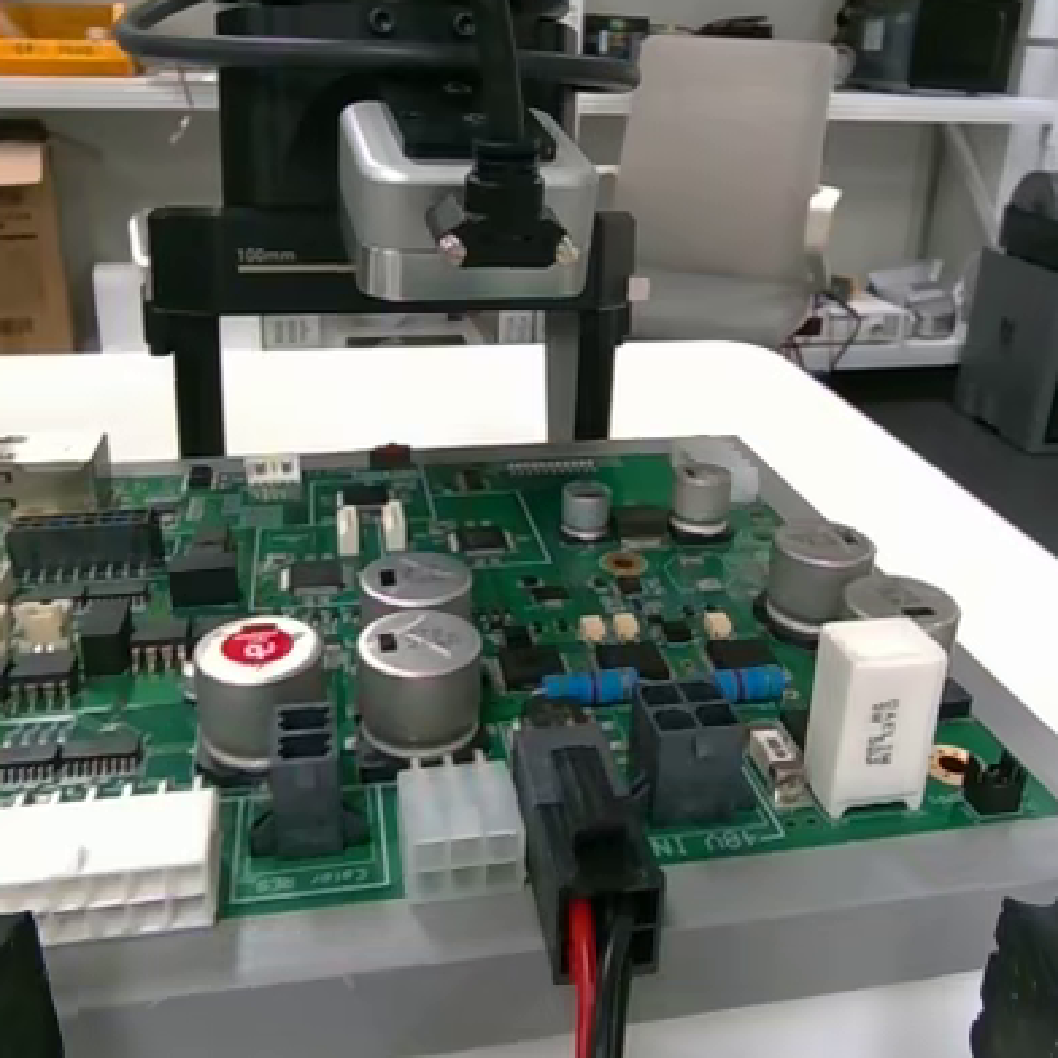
[request] how long is the white relay block located at x=875, y=711
Give it in m.
[reply] 0.025 m
[request] Width across the white relay block located at x=875, y=711, please. Give it in m.
[reply] 0.016 m
[request] What distance is the white relay block located at x=875, y=711 from the camera at? Give it in m.
[reply] 0.135 m
